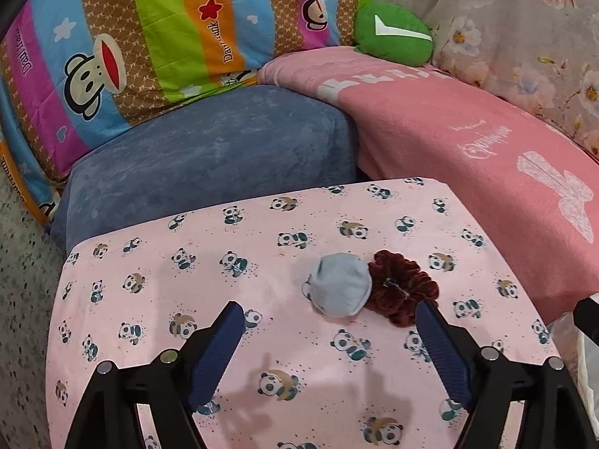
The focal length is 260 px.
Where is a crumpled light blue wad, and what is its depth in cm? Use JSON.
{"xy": [338, 285], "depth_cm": 20.4}
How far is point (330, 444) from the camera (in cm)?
16.1
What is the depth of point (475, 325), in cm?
23.6
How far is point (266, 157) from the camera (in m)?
0.495
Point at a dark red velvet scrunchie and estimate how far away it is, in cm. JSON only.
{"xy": [402, 287], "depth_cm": 24.7}
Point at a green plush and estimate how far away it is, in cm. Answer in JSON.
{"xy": [393, 36], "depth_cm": 78.9}
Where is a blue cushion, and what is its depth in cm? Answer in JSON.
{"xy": [208, 156], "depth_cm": 43.7}
